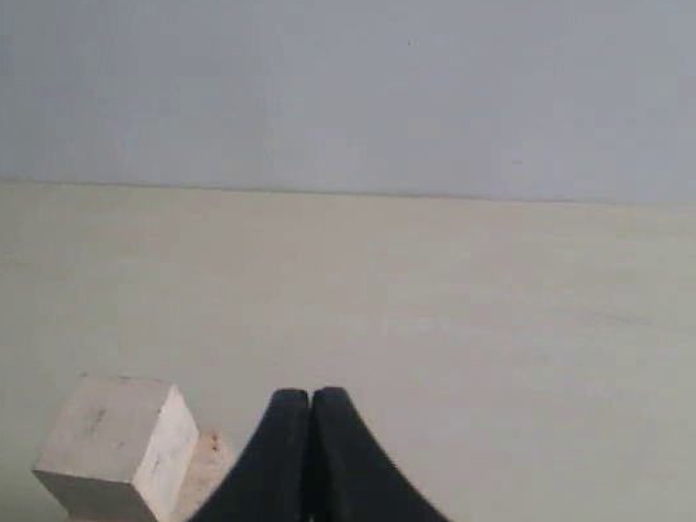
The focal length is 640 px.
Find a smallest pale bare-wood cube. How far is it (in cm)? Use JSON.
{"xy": [116, 457], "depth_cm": 21.4}
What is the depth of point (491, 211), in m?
0.606
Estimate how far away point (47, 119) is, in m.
0.643
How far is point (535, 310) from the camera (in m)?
0.518
